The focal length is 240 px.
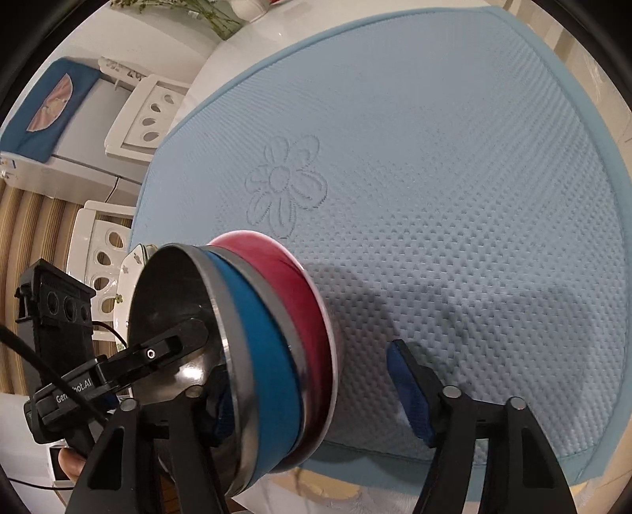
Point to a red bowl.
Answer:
(294, 268)

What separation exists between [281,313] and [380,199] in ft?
0.344

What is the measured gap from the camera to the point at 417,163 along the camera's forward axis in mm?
138

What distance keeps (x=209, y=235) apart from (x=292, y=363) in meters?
0.206

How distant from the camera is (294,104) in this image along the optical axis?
206mm

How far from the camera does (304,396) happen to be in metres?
0.082

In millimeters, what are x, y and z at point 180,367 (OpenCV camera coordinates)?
(-93, 59, 139)

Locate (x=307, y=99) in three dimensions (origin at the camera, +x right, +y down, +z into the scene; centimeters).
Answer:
(-1.1, -18.3, 19.8)

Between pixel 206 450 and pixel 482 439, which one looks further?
pixel 482 439

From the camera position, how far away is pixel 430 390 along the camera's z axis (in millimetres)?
73

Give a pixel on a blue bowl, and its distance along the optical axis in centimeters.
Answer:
(268,356), 7.5 centimeters

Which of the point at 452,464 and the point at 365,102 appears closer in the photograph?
the point at 452,464

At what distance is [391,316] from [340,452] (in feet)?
0.332

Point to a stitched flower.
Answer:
[285, 186]

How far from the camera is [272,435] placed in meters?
0.069

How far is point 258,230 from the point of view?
202 mm

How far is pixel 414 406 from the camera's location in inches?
2.98

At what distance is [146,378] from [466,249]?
0.690 feet

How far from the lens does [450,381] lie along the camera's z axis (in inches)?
4.42
